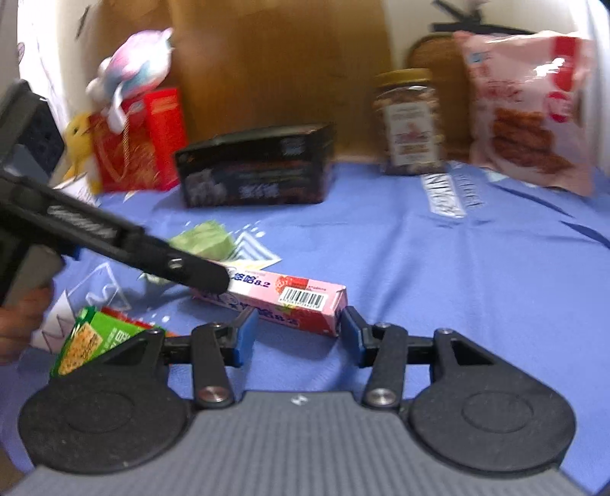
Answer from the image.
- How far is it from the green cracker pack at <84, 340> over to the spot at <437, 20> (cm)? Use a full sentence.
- In the real scene, the green cracker pack at <84, 340> and the spot at <437, 20> are separated by 59.9 cm, point to point.
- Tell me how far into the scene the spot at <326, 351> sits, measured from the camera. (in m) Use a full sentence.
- The camera is separated from the spot at <326, 351> by 0.146 m.
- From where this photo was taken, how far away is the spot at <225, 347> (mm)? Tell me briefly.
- The depth of the spot at <225, 347> is 89 mm.
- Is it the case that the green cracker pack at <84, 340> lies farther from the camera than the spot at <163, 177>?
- nope
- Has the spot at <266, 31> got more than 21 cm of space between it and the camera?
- yep
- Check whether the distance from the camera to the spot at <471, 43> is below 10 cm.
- nope
